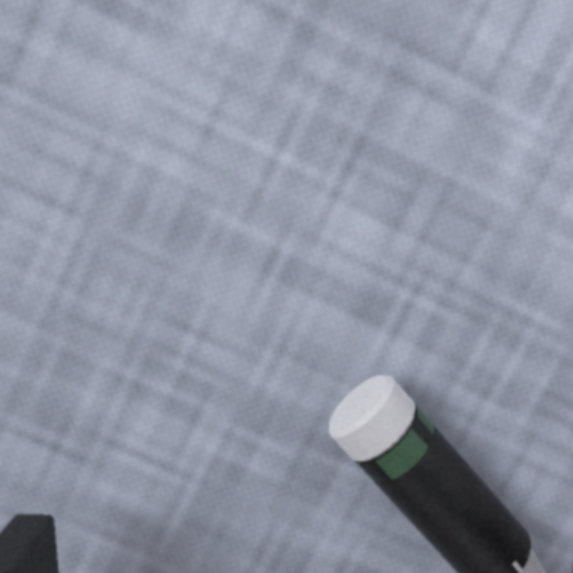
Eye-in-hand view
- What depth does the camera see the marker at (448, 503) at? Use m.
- 0.124 metres
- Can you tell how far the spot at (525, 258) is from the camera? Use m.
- 0.133 metres
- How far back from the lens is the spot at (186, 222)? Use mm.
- 132 millimetres
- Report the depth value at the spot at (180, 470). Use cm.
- 14.3 centimetres
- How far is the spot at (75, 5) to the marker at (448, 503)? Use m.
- 0.132 metres
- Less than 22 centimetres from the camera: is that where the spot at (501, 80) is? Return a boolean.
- true
